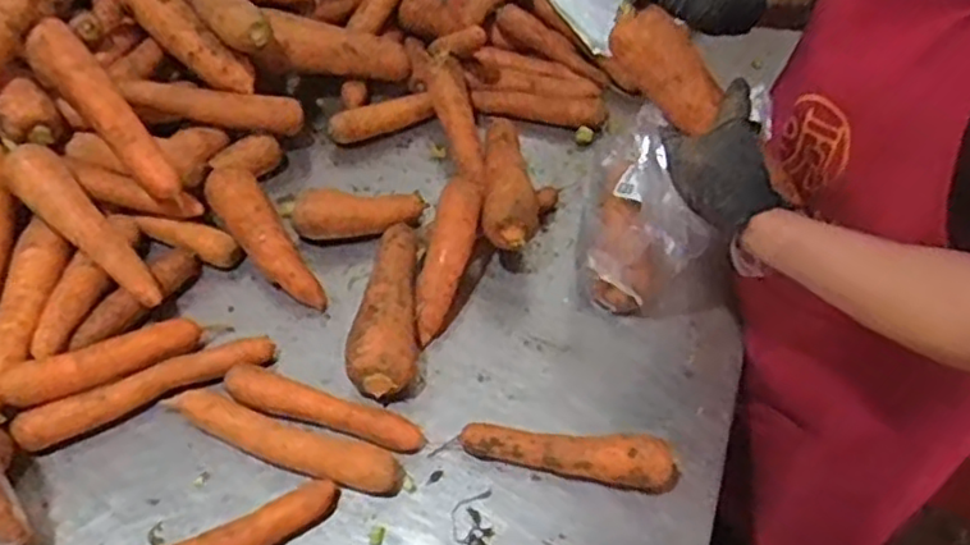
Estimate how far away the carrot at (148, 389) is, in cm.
69.3
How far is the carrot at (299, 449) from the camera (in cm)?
67.0
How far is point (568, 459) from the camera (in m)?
0.651
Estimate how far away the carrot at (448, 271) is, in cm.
76.6
